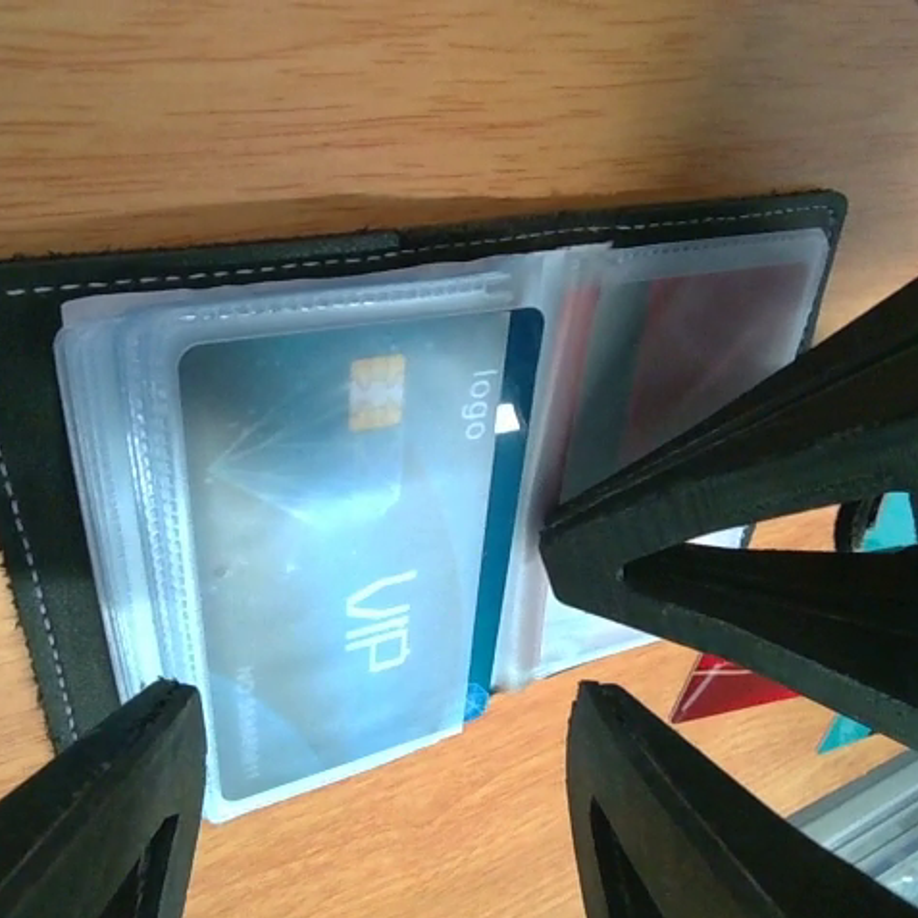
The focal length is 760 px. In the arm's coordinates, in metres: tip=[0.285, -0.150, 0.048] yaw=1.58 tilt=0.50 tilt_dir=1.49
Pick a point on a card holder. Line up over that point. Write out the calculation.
Card holder: pixel (368, 312)
Where the gripper would land: (301, 597)
Error right in the image ≈ 0.011 m
Error up in the image ≈ 0.045 m
Image right, in the arm's axes = (cos(yaw), sin(yaw)) = (cos(1.58), sin(1.58)) = (-0.009, 1.000)
Image up, in the arm's axes = (-sin(yaw), cos(yaw)) = (-1.000, -0.009)
Move = error right * image right + error up * image up = 0.011 * (-0.009, 1.000) + 0.045 * (-1.000, -0.009) = (-0.045, 0.011) m
New position = tip + move = (0.285, -0.150) + (-0.045, 0.011) = (0.240, -0.139) m
Distance to move = sqrt((-0.045)^2 + 0.011^2) = 0.046 m
Lined up before moving (within 0.02 m)? 0.046 >= 0.02, so no
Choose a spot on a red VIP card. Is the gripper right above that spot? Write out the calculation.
Red VIP card: pixel (718, 688)
Where the gripper would land: (301, 597)
Error right in the image ≈ 0.130 m
Error up in the image ≈ -0.089 m
Image right, in the arm's axes = (cos(yaw), sin(yaw)) = (cos(1.58), sin(1.58)) = (-0.009, 1.000)
Image up, in the arm's axes = (-sin(yaw), cos(yaw)) = (-1.000, -0.009)
Move = error right * image right + error up * image up = 0.130 * (-0.009, 1.000) + (-0.089) * (-1.000, -0.009) = (0.088, 0.131) m
New position = tip + move = (0.285, -0.150) + (0.088, 0.131) = (0.373, -0.019) m
Distance to move = sqrt(0.088^2 + 0.131^2) = 0.158 m
Lined up (within 0.02 m)? 0.158 >= 0.02, so no
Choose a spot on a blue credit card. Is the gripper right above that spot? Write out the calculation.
Blue credit card: pixel (341, 476)
Where the gripper would land: (301, 597)
Error right in the image ≈ 0.007 m
Error up in the image ≈ 0.021 m
Image right, in the arm's axes = (cos(yaw), sin(yaw)) = (cos(1.58), sin(1.58)) = (-0.009, 1.000)
Image up, in the arm's axes = (-sin(yaw), cos(yaw)) = (-1.000, -0.009)
Move = error right * image right + error up * image up = 0.007 * (-0.009, 1.000) + 0.021 * (-1.000, -0.009) = (-0.021, 0.007) m
New position = tip + move = (0.285, -0.150) + (-0.021, 0.007) = (0.264, -0.143) m
Distance to move = sqrt((-0.021)^2 + 0.007^2) = 0.022 m
Lined up (within 0.02 m)? 0.022 >= 0.02, so no
